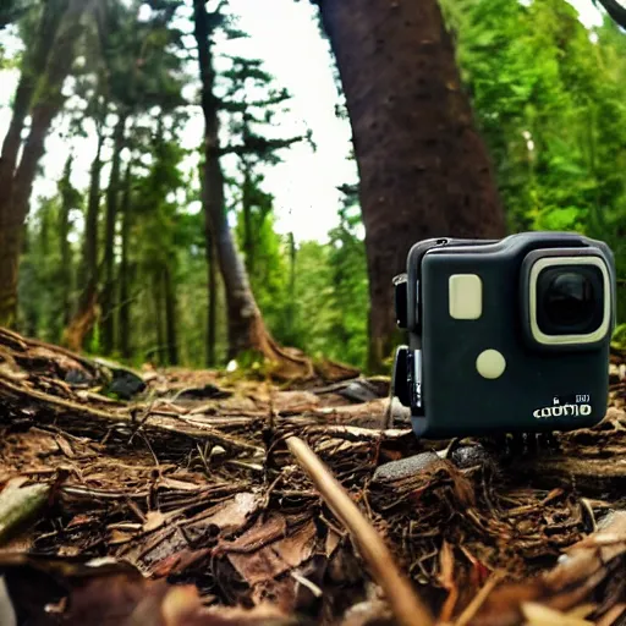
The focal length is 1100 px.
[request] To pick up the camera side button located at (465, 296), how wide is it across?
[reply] Around 1.0 centimetres
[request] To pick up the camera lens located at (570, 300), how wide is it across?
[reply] Around 2.2 centimetres
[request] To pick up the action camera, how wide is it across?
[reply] Around 7.3 centimetres
